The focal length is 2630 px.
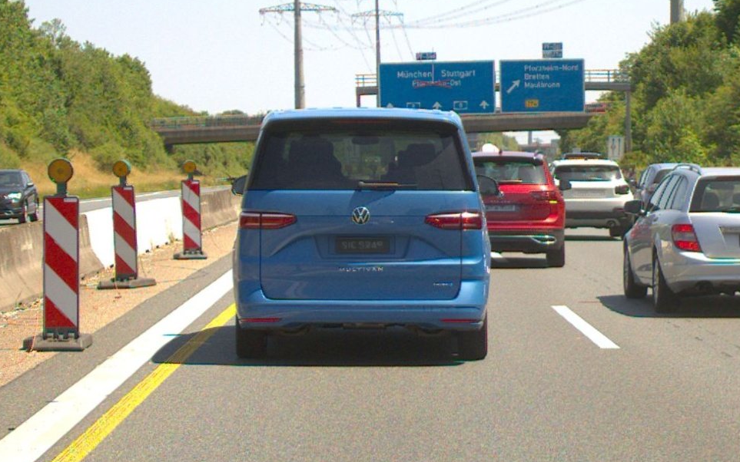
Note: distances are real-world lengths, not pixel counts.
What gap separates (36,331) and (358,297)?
192 inches

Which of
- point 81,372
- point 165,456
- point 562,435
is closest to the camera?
point 165,456

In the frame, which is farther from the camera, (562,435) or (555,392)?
(555,392)

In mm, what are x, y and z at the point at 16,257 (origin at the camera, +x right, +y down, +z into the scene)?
(-3525, 262, 26327)

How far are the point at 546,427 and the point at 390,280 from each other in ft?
12.5

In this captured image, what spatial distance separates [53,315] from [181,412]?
32.7ft

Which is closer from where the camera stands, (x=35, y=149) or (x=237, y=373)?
(x=237, y=373)

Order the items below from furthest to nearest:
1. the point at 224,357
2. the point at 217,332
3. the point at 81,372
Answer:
the point at 217,332
the point at 224,357
the point at 81,372

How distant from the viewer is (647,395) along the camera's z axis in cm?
1677

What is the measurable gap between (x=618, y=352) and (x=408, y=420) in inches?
219

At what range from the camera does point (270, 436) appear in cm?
1430

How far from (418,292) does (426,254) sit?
0.28 m

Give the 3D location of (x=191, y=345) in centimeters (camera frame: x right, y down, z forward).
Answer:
(-141, 90, 2089)

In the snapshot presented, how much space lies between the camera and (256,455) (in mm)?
13463

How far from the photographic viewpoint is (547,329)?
23080 millimetres

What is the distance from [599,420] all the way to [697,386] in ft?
7.43

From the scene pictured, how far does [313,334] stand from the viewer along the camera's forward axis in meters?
19.4

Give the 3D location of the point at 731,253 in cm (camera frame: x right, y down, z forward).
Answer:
(338, 21, 2463)

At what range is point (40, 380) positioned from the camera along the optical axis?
58.5 ft

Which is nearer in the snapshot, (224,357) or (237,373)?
(237,373)

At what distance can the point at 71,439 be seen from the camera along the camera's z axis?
1419 centimetres

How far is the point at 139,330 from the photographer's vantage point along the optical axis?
2265cm

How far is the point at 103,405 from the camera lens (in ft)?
52.6
